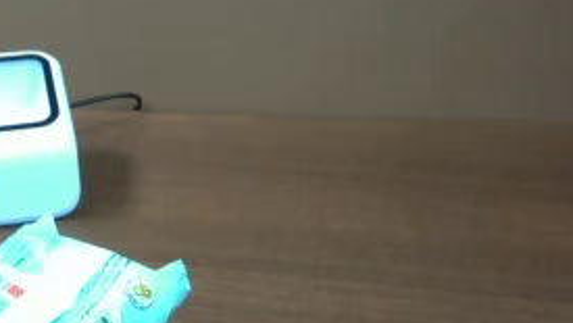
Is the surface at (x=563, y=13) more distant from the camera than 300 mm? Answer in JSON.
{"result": true}

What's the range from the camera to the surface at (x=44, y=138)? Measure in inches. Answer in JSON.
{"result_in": 17.0}

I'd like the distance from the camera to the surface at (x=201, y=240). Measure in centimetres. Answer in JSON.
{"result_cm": 44.2}

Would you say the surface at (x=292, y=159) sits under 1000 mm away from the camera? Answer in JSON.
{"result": true}

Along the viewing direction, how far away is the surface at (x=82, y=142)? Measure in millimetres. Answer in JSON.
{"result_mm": 557}

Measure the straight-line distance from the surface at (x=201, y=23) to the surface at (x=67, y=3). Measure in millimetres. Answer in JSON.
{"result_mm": 120}

